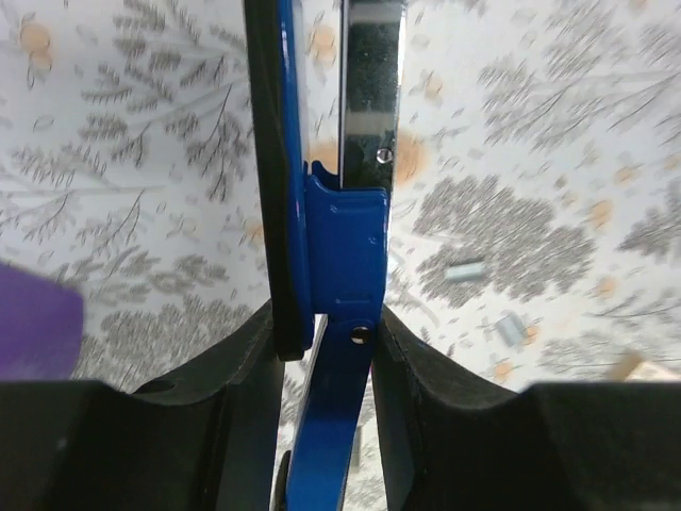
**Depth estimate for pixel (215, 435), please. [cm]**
6.0 cm

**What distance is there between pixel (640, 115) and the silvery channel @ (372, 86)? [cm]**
23.8 cm

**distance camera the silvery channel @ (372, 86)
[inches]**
3.8 in

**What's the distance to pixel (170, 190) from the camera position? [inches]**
9.2 in

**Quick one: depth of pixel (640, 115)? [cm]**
24.9 cm

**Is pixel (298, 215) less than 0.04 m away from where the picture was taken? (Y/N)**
N

